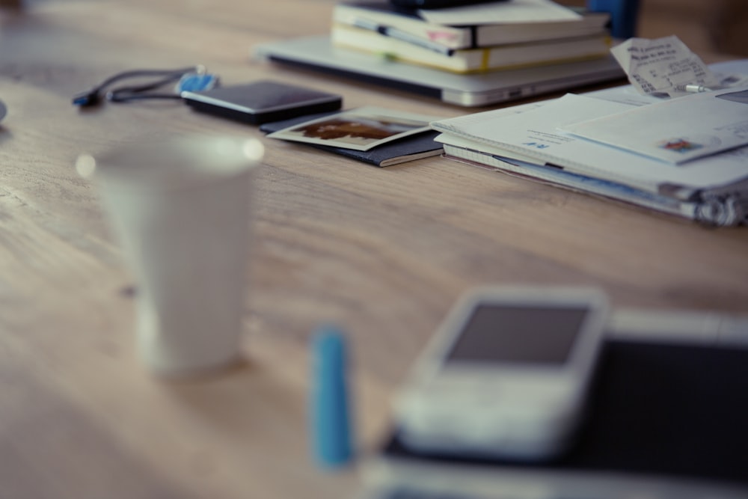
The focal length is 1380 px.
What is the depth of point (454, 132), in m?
0.853
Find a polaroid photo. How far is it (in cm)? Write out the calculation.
Position in the image: (357, 128)
Endpoints: (268, 135), (437, 119)
Apparent span = √((437 - 268)² + (135 - 119)²) = 170 px
Physical span ≈ 11.1 cm
Distance = focal length × physical span / apparent span = 1380 × 11.1 / 170 = 90.1 cm
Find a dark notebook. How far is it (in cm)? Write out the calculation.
Position in the image: (376, 153)
Endpoints: (259, 128), (440, 153)
Apparent span = √((440 - 259)² + (153 - 128)²) = 183 px
Physical span ≈ 11.5 cm
Distance = focal length × physical span / apparent span = 1380 × 11.5 / 183 = 86.7 cm
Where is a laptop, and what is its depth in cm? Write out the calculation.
Position in the image: (436, 78)
Endpoints: (253, 54), (621, 78)
Apparent span = √((621 - 253)² + (78 - 54)²) = 369 px
Physical span ≈ 27.2 cm
Distance = focal length × physical span / apparent span = 1380 × 27.2 / 369 = 101.7 cm
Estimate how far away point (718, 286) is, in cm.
68.6
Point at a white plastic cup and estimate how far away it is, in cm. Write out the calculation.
Position in the image: (182, 244)
Endpoints: (173, 138), (196, 374)
Apparent span = √((196 - 173)² + (374 - 138)²) = 237 px
Physical span ≈ 10.4 cm
Distance = focal length × physical span / apparent span = 1380 × 10.4 / 237 = 60.6 cm
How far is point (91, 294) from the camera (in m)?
0.692
